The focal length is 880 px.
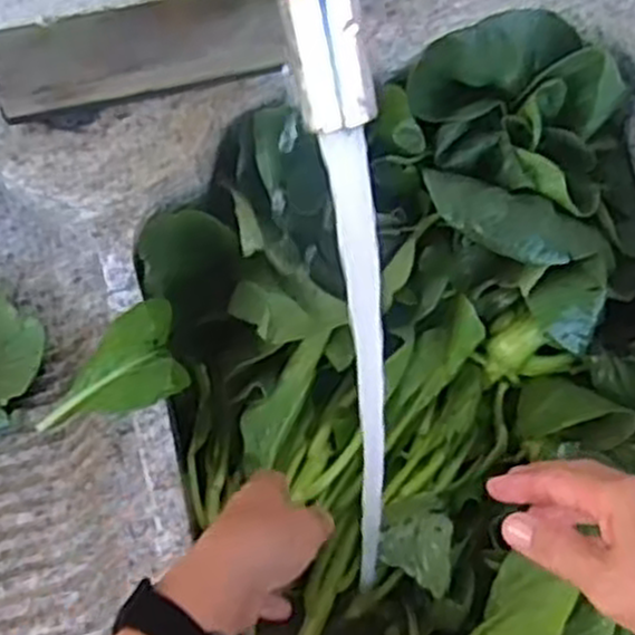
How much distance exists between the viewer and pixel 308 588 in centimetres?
64.8

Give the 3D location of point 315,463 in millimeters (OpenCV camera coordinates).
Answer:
(-3, 102, 610)

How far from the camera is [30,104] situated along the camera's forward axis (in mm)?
534

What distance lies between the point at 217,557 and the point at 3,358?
0.26 meters

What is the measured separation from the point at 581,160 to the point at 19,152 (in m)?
0.40

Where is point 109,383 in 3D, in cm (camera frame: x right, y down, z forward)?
(-13.7, 4.4, 56.7)

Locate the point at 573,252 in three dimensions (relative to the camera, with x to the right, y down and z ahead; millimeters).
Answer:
(175, -44, 617)

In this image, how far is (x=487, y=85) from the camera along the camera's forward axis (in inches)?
25.89

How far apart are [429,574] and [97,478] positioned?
229mm

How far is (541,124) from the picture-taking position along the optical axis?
2.101 feet

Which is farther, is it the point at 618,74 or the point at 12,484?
the point at 618,74

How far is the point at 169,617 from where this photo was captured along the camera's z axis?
1.290ft

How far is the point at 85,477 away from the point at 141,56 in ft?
0.90

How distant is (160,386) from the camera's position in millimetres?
572

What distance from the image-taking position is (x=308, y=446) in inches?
24.34

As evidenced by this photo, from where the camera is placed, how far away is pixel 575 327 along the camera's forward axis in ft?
2.04

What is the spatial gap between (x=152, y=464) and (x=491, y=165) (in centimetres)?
32.5

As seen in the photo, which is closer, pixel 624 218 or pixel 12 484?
pixel 12 484

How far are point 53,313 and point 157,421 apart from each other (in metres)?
0.13

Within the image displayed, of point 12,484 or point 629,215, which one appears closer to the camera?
point 12,484

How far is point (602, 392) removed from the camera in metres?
0.64
